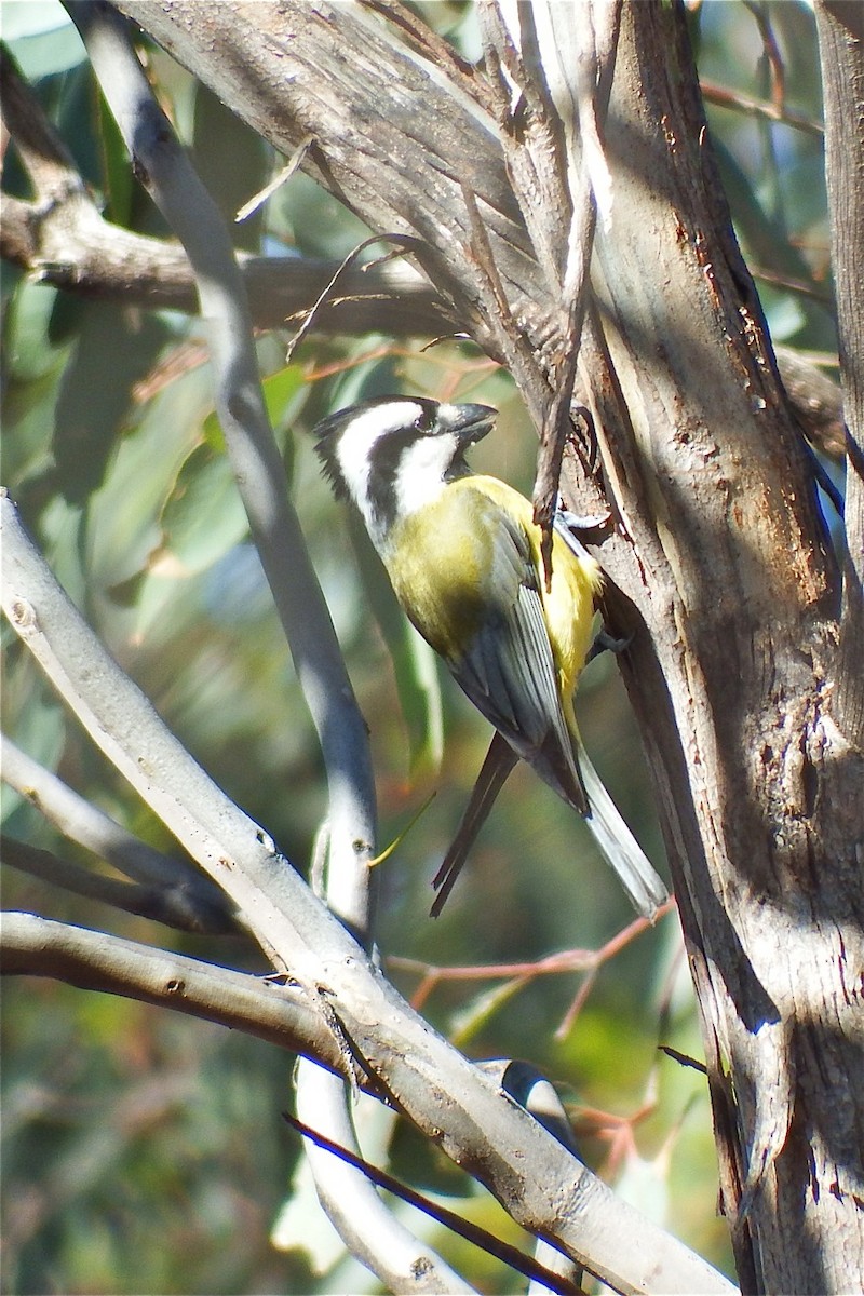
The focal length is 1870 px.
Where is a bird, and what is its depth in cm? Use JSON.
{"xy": [485, 605], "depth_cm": 47.8}
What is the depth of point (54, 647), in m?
0.361
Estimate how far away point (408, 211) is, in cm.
38.9
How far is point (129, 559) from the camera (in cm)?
56.1
